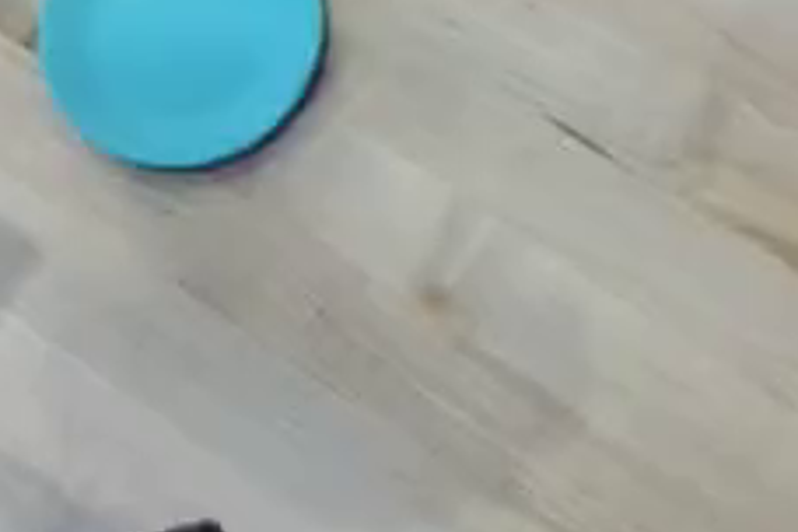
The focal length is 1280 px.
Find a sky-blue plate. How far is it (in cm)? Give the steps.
Location: (187, 22)
Edges: (40, 29), (323, 29)
Size in pixels = 323 − 40 = 283 px
Physical size ≈ 11.5 cm
Depth = focal length × physical size / size in pixels = 1280 × 11.5 / 283 = 52.0 cm
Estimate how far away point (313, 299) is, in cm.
50.1
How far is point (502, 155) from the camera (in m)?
0.50
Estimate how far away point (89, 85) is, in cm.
51.0
